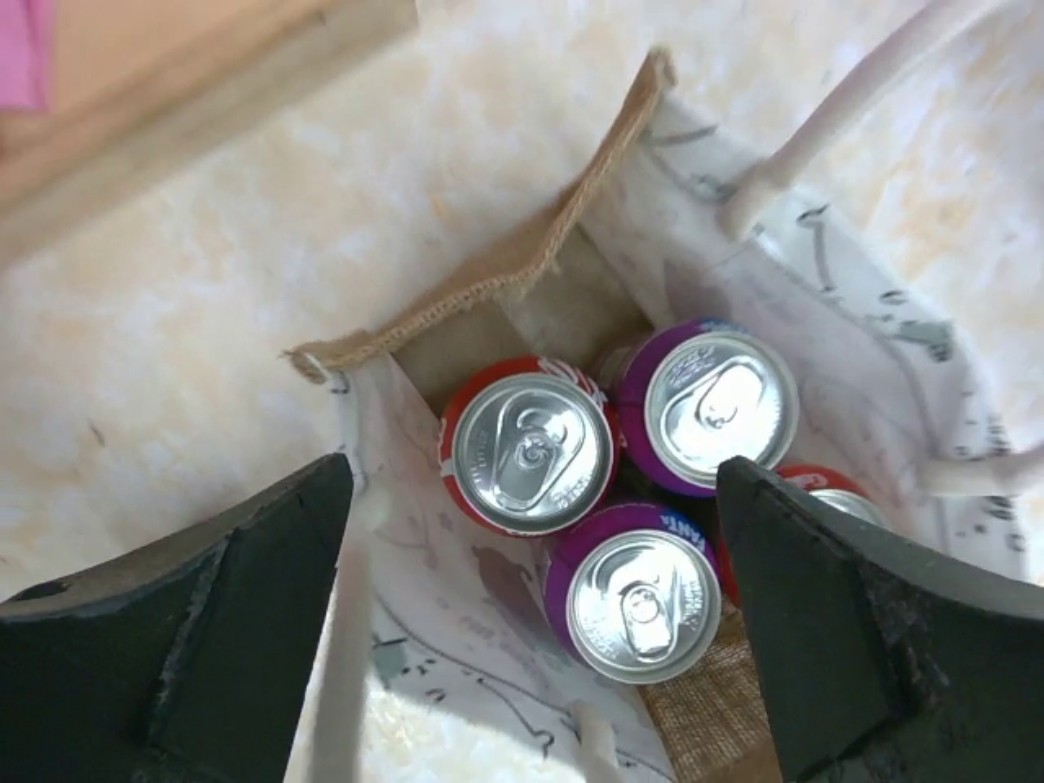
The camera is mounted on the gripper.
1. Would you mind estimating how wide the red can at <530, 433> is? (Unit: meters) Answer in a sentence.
The physical width of the red can at <530, 433> comes out to 0.061 m.
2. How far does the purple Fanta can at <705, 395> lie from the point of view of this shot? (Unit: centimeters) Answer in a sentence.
The purple Fanta can at <705, 395> lies at roughly 21.9 cm from the camera.
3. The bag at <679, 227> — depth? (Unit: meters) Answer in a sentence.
The depth of the bag at <679, 227> is 0.227 m.
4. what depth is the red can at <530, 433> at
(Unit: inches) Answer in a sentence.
In this image, the depth of the red can at <530, 433> is roughly 8.4 in.
